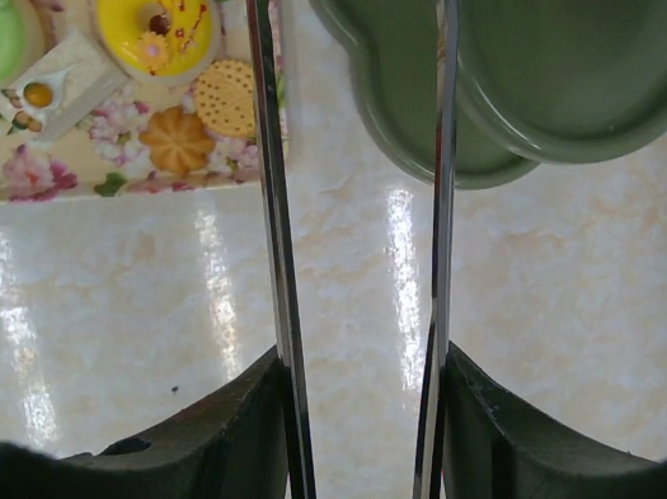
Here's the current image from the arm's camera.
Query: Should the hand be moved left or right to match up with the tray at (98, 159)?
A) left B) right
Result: A) left
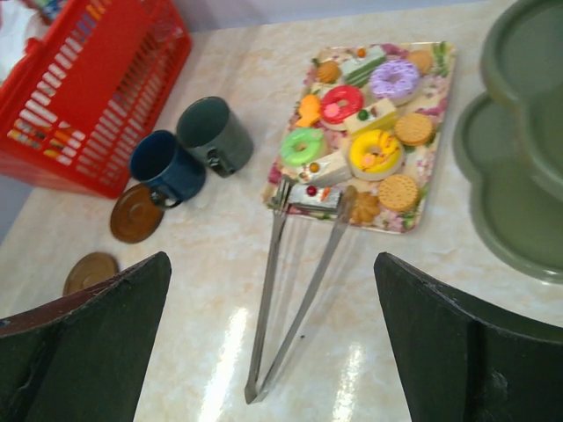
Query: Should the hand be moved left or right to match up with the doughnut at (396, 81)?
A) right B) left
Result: A) right
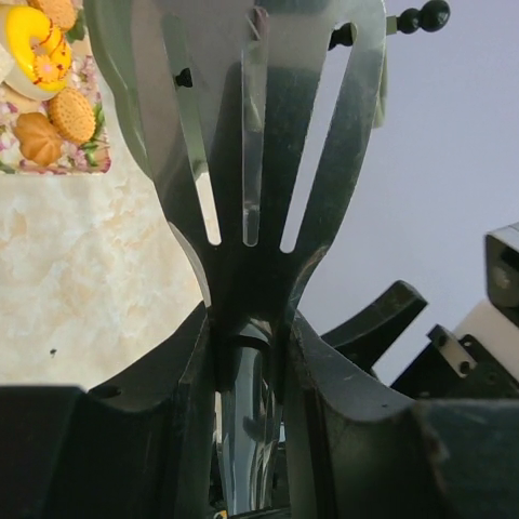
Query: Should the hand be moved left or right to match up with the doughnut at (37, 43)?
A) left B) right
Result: A) left
